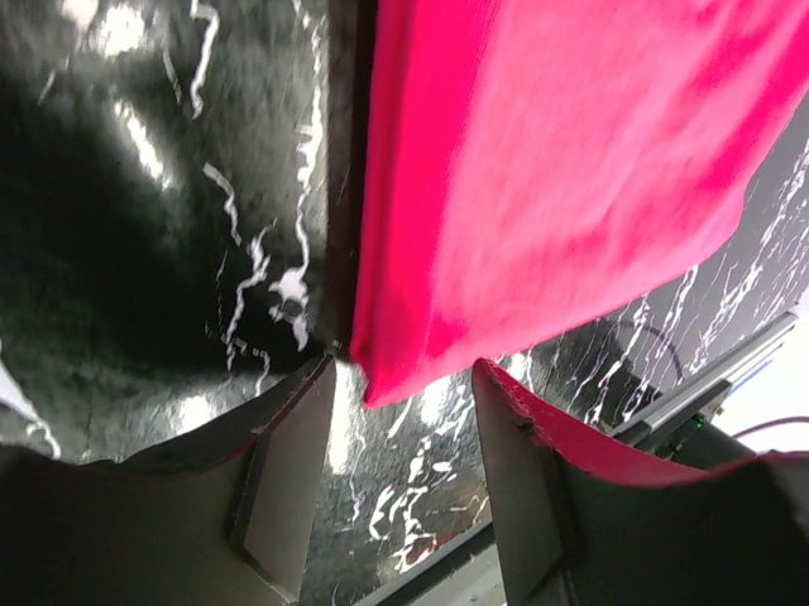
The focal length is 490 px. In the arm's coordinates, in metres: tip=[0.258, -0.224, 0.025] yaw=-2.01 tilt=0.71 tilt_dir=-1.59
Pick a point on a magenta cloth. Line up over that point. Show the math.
Magenta cloth: pixel (565, 150)
Spot straight below the gripper: (400, 371)
Offset right in the image ~ 0.061 m
Offset up in the image ~ 0.056 m
Image right, in the arm's axes = (cos(yaw), sin(yaw)) = (cos(-2.01), sin(-2.01)) = (-0.425, -0.905)
Image up, in the arm's axes = (-sin(yaw), cos(yaw)) = (0.905, -0.425)
Move = offset right * image right + offset up * image up = 0.061 * (-0.425, -0.905) + 0.056 * (0.905, -0.425) = (0.025, -0.079) m
New position = tip + move = (0.258, -0.224) + (0.025, -0.079) = (0.283, -0.303) m
Length of the move = sqrt(0.025**2 + (-0.079)**2) = 0.083 m
Lined up before the move (within 0.02 m)? 0.083 >= 0.02, so no
